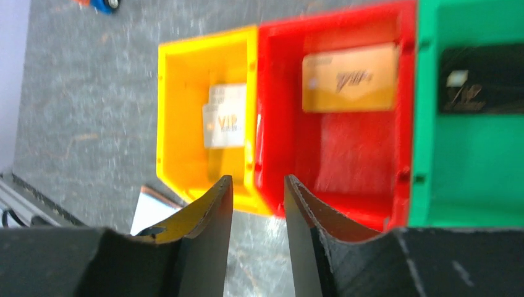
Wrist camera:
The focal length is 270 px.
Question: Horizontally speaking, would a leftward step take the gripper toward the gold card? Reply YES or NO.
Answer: NO

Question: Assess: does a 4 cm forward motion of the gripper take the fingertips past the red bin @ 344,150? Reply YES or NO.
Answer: NO

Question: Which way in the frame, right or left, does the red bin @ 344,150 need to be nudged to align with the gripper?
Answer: left

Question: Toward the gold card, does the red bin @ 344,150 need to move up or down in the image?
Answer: up

